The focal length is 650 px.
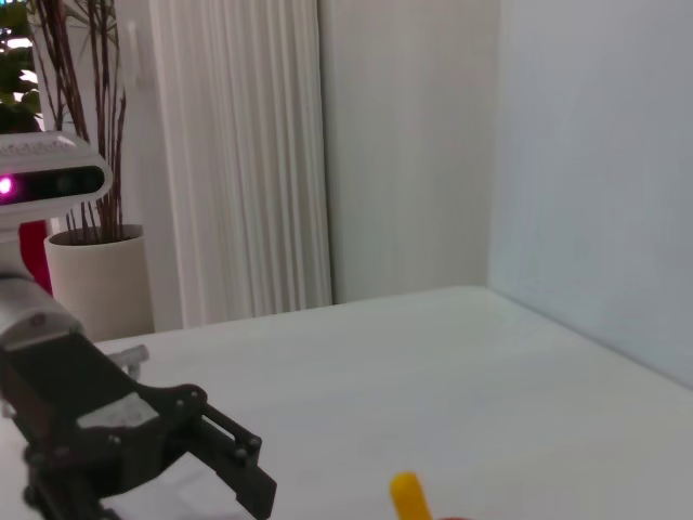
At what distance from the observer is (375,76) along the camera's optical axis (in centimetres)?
111.3

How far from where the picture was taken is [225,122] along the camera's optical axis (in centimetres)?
139.5

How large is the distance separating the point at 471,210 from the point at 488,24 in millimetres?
226

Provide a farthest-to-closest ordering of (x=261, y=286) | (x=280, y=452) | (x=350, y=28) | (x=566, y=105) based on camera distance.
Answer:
(x=261, y=286) → (x=350, y=28) → (x=566, y=105) → (x=280, y=452)

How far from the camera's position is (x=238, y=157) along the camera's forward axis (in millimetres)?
1431

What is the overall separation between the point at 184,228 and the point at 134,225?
648mm

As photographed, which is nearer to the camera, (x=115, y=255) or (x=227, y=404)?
(x=227, y=404)

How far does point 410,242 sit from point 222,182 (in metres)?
0.555

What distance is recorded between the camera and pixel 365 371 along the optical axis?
56.1 centimetres

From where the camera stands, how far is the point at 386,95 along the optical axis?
1082 mm

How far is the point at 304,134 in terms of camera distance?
57.13 inches

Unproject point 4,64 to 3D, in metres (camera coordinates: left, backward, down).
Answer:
(1.019, -1.933, -0.576)

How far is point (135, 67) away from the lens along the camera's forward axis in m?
1.432

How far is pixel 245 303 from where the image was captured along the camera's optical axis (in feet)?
5.085

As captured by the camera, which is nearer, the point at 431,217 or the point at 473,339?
the point at 473,339

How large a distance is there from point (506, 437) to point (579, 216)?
24.6cm

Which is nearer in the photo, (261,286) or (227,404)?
(227,404)

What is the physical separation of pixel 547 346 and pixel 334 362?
0.195 m

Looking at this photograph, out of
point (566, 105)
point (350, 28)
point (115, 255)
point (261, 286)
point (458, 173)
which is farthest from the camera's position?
point (115, 255)

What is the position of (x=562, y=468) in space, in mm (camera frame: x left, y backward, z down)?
(-130, -411, 129)

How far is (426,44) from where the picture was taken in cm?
91.2

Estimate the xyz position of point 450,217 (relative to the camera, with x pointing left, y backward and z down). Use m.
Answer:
(-0.135, -0.912, -0.062)

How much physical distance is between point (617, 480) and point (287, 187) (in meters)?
1.174
